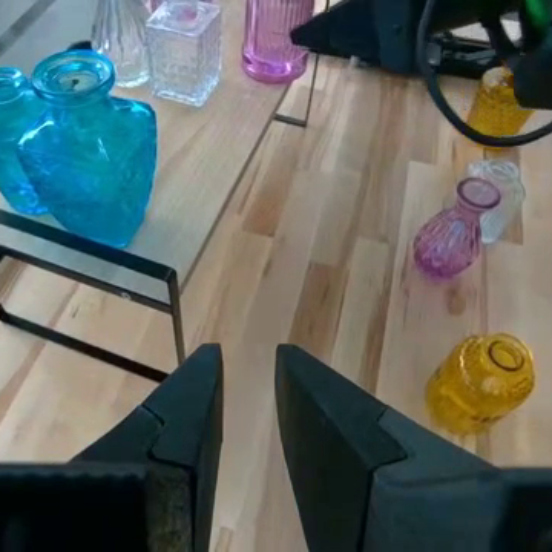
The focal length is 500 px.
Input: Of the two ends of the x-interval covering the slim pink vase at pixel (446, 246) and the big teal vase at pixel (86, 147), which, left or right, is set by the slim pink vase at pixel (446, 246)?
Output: right
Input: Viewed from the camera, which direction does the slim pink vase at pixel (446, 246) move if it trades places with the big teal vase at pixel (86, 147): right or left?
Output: left
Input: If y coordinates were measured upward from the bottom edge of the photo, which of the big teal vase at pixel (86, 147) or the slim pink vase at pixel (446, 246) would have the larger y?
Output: the big teal vase
